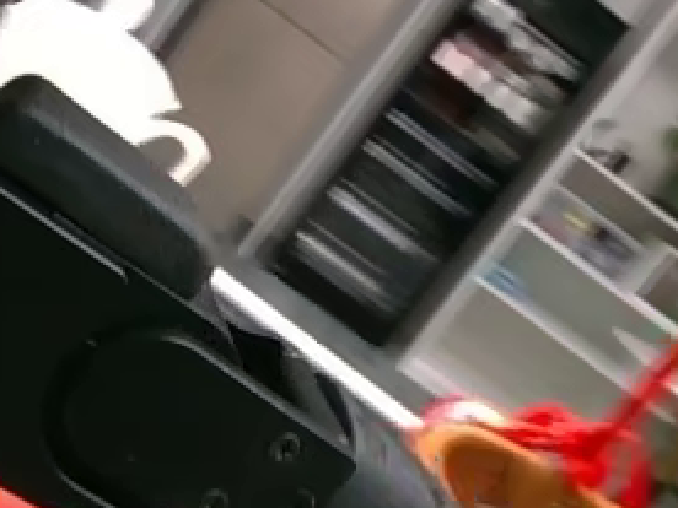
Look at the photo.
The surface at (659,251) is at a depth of 3549mm.
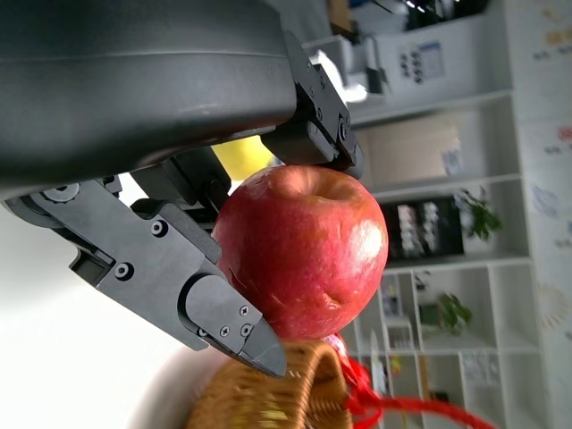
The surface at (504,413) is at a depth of 3108mm.
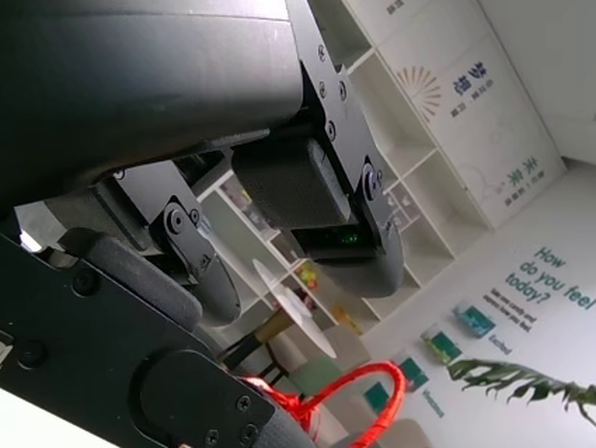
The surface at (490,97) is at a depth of 3631mm.
